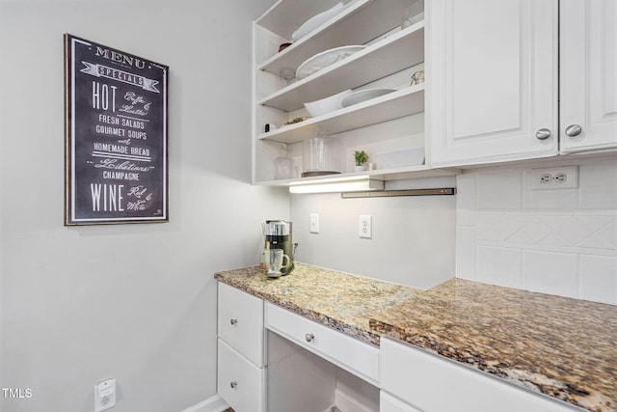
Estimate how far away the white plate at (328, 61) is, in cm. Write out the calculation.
Edge pixels: (296, 79), (365, 45)
Real size ≈ 38.9 cm
Size in pixels = √((365 − 296)² + (79 − 45)²) = 77 px
Focal length ≈ 290 px
Distance = focal length × real size / size in pixels = 290 × 38.9 / 77 = 146.5 cm
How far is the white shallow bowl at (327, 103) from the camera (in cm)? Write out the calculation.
Edge pixels: (304, 107), (351, 92)
Real size ≈ 25.7 cm
Size in pixels = √((351 − 304)² + (107 − 92)²) = 49 px
Distance = focal length × real size / size in pixels = 290 × 25.7 / 49 = 152.1 cm
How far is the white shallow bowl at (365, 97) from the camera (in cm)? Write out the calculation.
Edge pixels: (341, 105), (395, 89)
Real size ≈ 25.7 cm
Size in pixels = √((395 − 341)² + (105 − 89)²) = 56 px
Distance = focal length × real size / size in pixels = 290 × 25.7 / 56 = 133.1 cm
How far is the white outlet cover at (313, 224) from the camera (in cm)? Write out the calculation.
Edge pixels: (314, 213), (314, 233)
Real size ≈ 13.3 cm
Size in pixels = 233 − 213 = 20 px
Distance = focal length × real size / size in pixels = 290 × 13.3 / 20 = 192.8 cm
